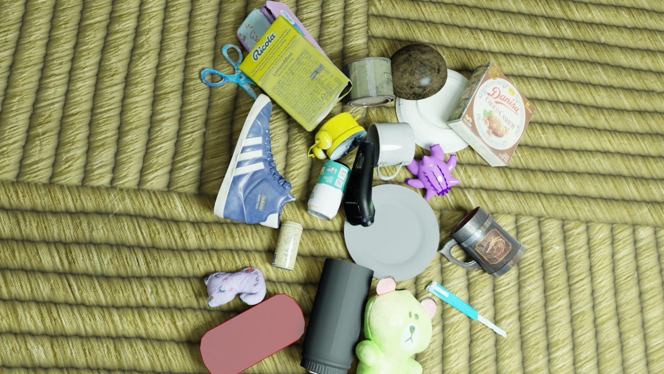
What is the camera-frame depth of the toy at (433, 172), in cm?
88.8
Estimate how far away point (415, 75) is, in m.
0.881
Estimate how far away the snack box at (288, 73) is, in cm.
84.5
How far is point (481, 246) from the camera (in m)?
0.824
